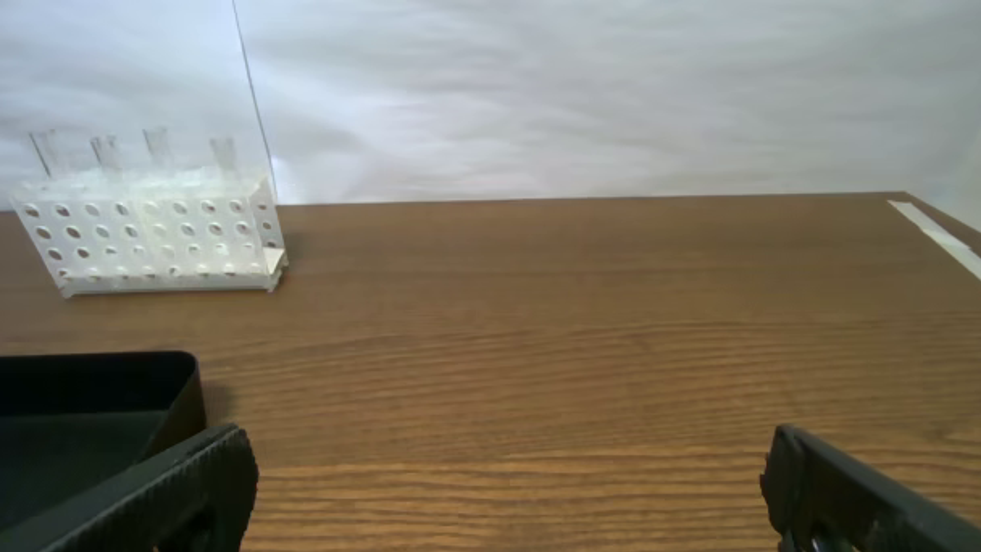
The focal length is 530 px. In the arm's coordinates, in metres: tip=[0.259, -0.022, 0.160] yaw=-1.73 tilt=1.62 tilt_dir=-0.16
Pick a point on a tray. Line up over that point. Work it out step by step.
Tray: pixel (91, 423)
Going straight down, the gripper lands: below the image
Offset right in the image ≈ -0.269 m
Offset up in the image ≈ 0.147 m
Image right, in the arm's axes = (cos(yaw), sin(yaw)) = (cos(-1.73), sin(-1.73)) = (-0.159, -0.987)
Image up, in the arm's axes = (-sin(yaw), cos(yaw)) = (0.987, -0.159)
Move = offset right * image right + offset up * image up = -0.269 * (-0.159, -0.987) + 0.147 * (0.987, -0.159) = (0.188, 0.242) m
Target = tip + move = (0.259, -0.022) + (0.188, 0.242) = (0.447, 0.220) m
Length of the move = sqrt(0.188^2 + 0.242^2) = 0.306 m
Lined up before moving (within 0.02 m)? 0.306 >= 0.02, so no
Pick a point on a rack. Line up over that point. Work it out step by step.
Rack: pixel (150, 238)
Going straight down, the gripper lands: below the image
Offset right in the image ≈ -0.310 m
Offset up in the image ≈ 0.296 m
Image right, in the arm's axes = (cos(yaw), sin(yaw)) = (cos(-1.73), sin(-1.73)) = (-0.159, -0.987)
Image up, in the arm's axes = (-sin(yaw), cos(yaw)) = (0.987, -0.159)
Move = offset right * image right + offset up * image up = -0.310 * (-0.159, -0.987) + 0.296 * (0.987, -0.159) = (0.341, 0.259) m
Target = tip + move = (0.259, -0.022) + (0.341, 0.259) = (0.600, 0.237) m
Length of the move = sqrt(0.341^2 + 0.259^2) = 0.428 m
Lined up before moving (within 0.02 m)? 0.428 >= 0.02, so no
